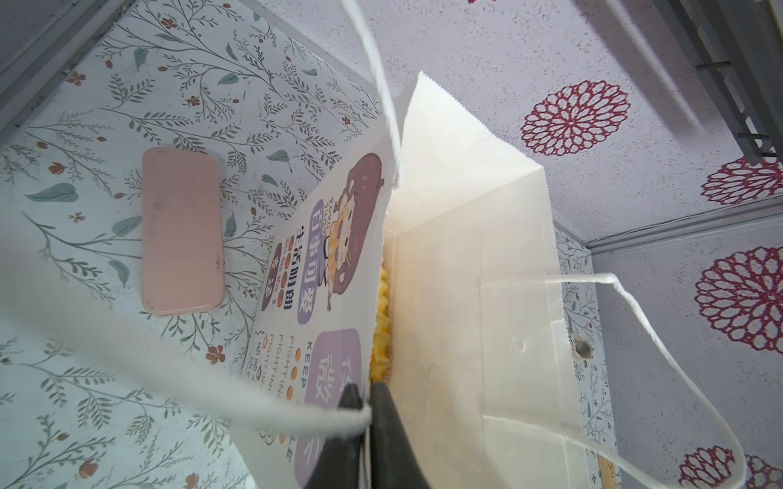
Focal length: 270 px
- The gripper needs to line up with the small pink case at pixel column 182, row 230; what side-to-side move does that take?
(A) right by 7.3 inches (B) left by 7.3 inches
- (B)
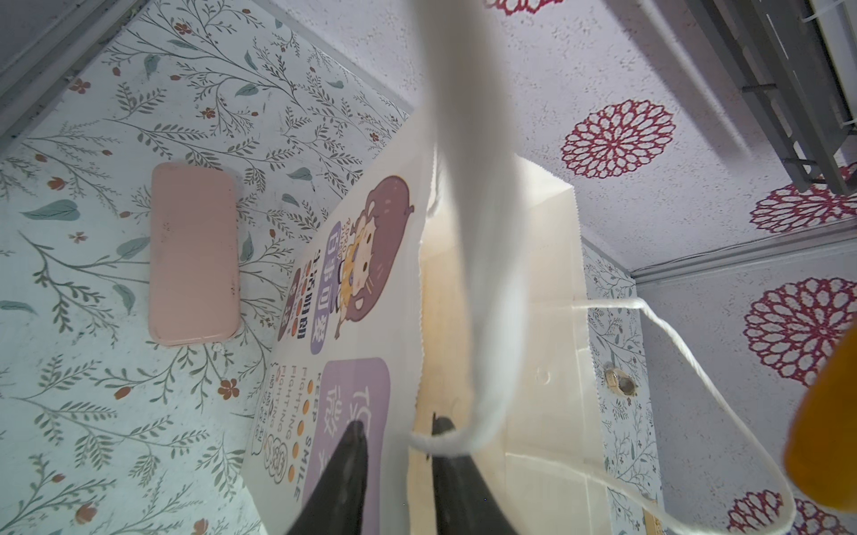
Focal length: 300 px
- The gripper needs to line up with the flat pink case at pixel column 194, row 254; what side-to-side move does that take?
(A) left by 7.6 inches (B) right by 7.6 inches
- (A)
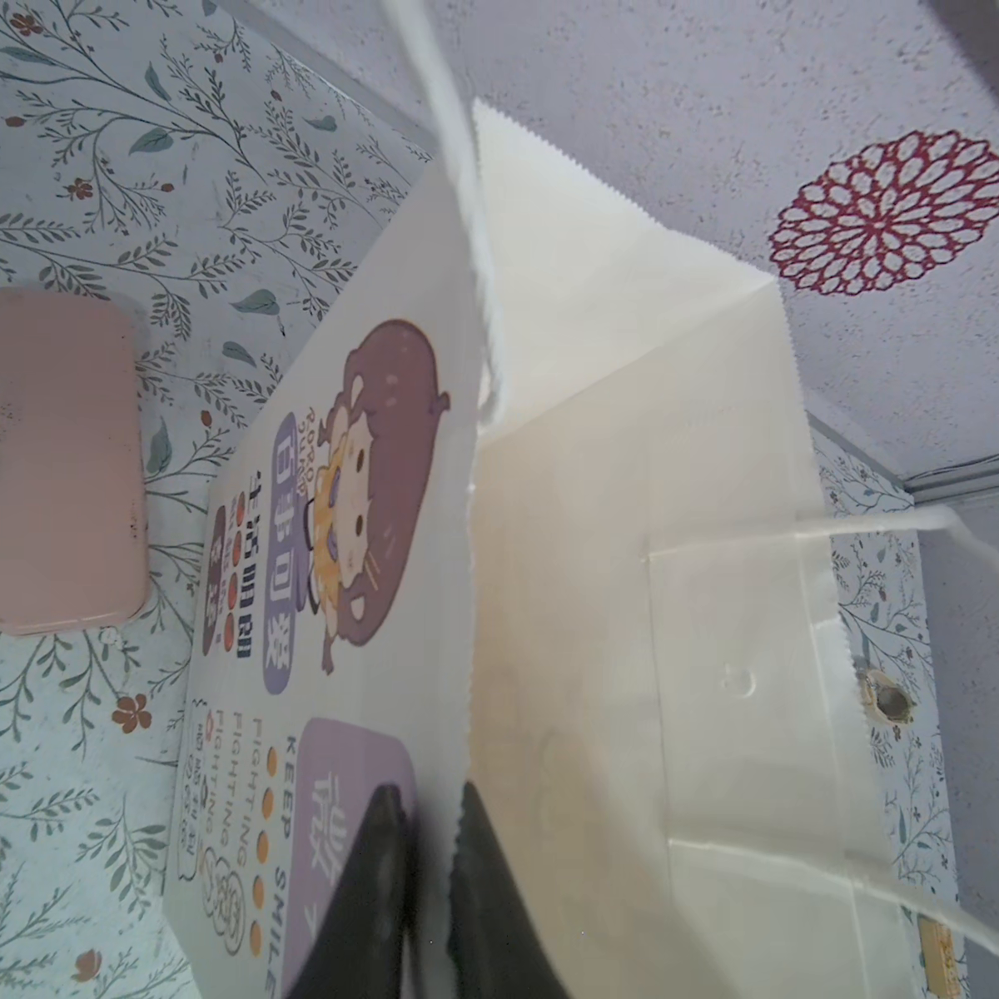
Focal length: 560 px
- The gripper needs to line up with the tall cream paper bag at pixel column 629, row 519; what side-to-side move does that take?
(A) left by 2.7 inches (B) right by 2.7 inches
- (B)
